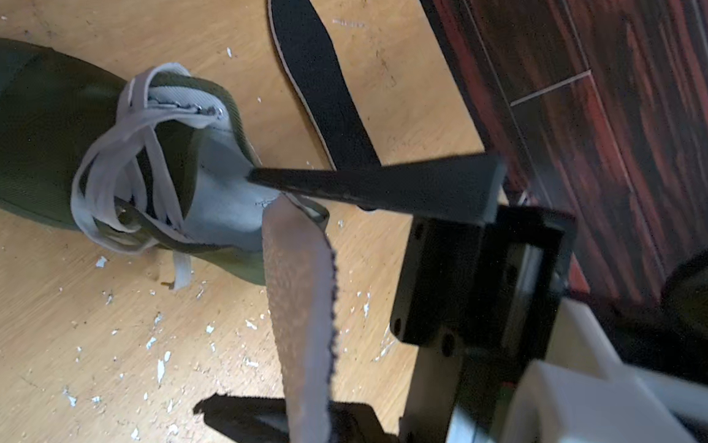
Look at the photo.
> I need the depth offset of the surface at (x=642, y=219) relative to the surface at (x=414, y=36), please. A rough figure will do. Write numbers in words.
Ten centimetres.
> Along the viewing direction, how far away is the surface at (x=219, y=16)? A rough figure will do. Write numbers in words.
Thirty-seven centimetres.
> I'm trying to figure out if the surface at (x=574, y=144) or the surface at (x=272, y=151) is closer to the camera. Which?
The surface at (x=272, y=151).
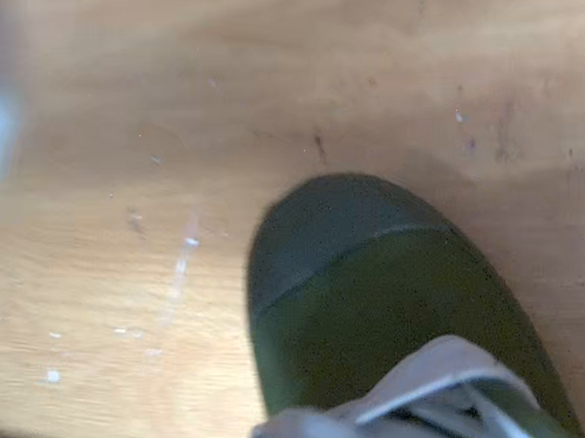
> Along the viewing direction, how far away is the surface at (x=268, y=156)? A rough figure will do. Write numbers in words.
Twenty-eight centimetres.
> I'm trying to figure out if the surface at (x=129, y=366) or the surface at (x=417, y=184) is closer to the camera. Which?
The surface at (x=417, y=184).
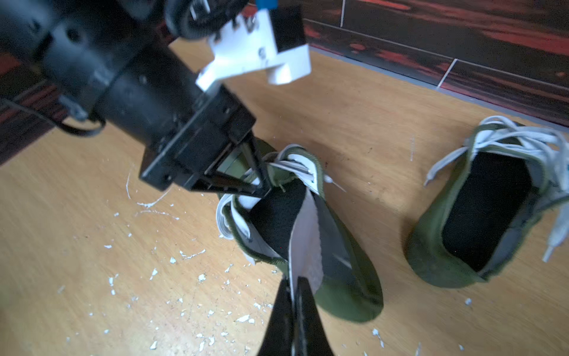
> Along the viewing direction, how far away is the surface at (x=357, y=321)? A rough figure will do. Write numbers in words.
Twenty-one centimetres.
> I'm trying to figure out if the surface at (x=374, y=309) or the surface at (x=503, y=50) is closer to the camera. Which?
The surface at (x=374, y=309).
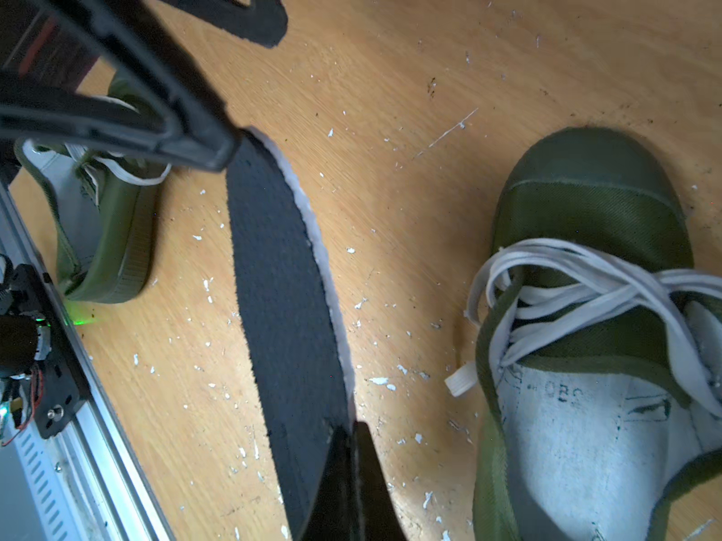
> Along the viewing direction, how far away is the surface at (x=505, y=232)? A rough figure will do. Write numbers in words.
Twenty centimetres.
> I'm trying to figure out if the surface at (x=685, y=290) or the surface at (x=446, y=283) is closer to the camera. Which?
The surface at (x=685, y=290).
